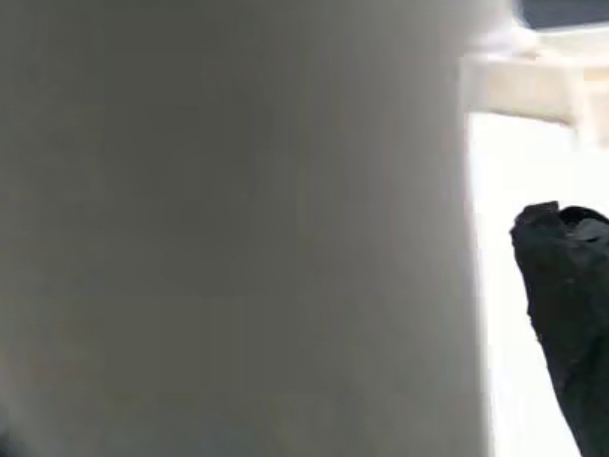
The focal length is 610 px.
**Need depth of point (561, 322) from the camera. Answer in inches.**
3.2

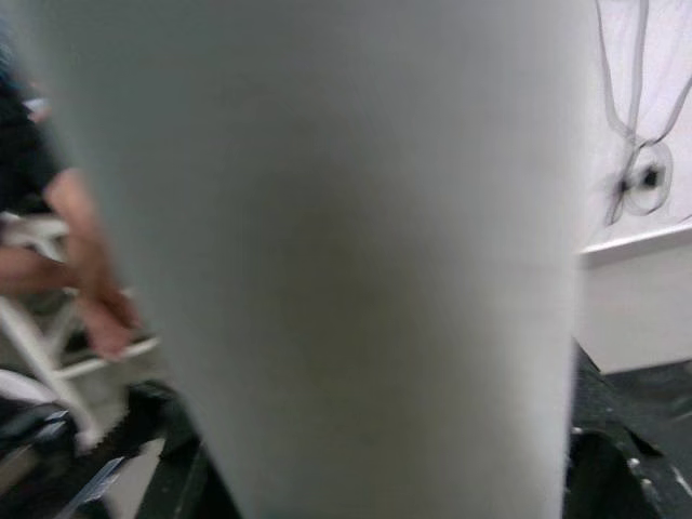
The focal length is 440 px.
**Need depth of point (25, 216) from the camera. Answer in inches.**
36.5

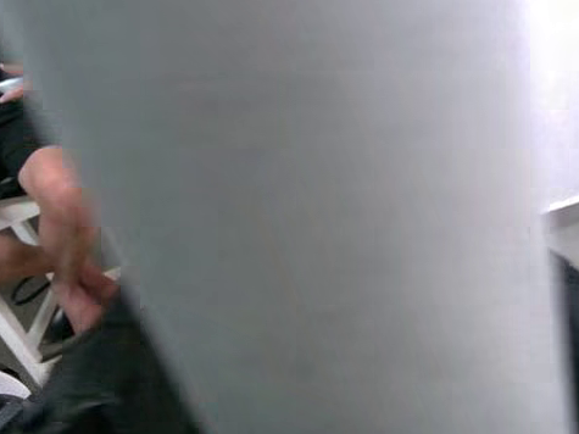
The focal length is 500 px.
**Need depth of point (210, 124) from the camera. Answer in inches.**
2.0

